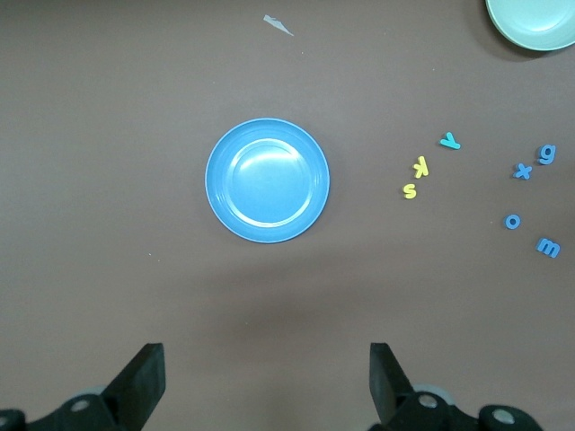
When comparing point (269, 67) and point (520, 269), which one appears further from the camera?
point (520, 269)

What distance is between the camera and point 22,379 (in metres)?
0.604

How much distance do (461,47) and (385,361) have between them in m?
0.600

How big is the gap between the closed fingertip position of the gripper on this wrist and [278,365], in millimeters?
487

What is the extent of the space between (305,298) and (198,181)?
0.269 meters

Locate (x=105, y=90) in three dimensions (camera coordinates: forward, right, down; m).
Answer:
(0.558, -0.298, -0.209)

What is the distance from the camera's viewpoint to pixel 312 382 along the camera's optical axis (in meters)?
0.616

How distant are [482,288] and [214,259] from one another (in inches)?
18.50

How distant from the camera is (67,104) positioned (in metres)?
0.558

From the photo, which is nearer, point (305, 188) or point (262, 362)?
point (305, 188)

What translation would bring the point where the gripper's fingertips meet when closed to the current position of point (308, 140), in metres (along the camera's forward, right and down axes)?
(0.390, 0.039, -0.188)

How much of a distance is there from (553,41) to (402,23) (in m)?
0.242

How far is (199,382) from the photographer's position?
612 mm

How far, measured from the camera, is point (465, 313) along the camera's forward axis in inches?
24.02

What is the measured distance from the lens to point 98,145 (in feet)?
1.858

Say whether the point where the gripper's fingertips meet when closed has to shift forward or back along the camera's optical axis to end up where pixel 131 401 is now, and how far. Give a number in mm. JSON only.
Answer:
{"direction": "back", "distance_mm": 45}

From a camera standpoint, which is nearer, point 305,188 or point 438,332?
point 305,188

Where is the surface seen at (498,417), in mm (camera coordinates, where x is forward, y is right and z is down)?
(95, 57, 54)

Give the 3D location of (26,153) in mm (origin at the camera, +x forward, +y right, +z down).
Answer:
(565, -432, -109)

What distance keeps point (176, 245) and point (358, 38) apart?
1.486ft

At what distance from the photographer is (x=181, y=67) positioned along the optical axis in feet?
1.827

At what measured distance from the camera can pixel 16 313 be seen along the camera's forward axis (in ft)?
1.941

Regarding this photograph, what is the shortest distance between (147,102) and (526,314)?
0.746m

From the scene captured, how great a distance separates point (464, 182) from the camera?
1.927ft

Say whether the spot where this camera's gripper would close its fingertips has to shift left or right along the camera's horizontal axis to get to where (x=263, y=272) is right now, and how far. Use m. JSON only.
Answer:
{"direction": "left", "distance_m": 0.035}
